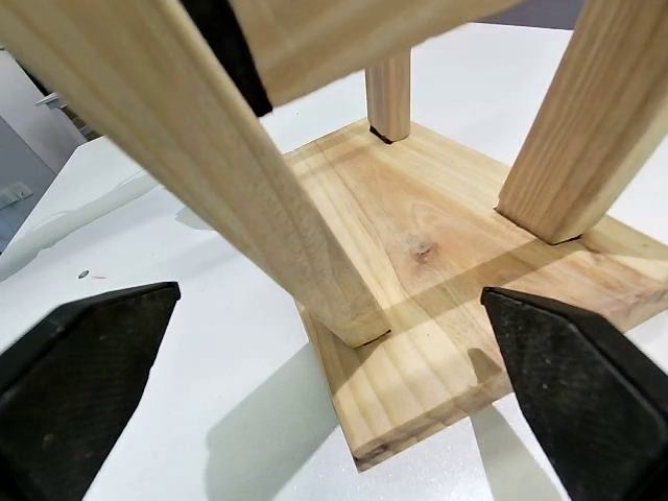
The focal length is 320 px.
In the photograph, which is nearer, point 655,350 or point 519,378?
point 519,378

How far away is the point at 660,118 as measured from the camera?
0.102 m

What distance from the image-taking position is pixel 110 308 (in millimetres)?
70

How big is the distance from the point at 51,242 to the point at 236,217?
38.3 centimetres

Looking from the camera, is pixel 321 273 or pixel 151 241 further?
pixel 151 241

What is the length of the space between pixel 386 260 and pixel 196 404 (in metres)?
0.112

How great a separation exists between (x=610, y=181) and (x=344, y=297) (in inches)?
4.45

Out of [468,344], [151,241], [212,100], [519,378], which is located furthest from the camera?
[151,241]

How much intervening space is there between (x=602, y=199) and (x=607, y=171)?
14 mm

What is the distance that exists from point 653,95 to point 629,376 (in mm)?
99

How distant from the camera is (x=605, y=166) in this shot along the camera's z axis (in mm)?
118

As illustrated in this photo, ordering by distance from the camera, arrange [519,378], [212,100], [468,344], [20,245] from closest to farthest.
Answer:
[212,100]
[519,378]
[468,344]
[20,245]

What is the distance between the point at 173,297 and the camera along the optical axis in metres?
0.093

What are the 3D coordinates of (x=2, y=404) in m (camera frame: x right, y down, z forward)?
(-0.050, 0.020, 0.047)

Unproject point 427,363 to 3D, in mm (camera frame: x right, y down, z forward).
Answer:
(35, 34, 116)

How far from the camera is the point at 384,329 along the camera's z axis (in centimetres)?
12.8

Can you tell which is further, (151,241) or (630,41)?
(151,241)

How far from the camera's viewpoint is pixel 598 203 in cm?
12.8

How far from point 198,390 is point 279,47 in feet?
0.491

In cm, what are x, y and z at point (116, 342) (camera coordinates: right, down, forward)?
(-4.8, 1.6, 7.1)

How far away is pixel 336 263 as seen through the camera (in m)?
0.088

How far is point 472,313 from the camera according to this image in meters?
0.128

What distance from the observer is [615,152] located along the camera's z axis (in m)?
0.113
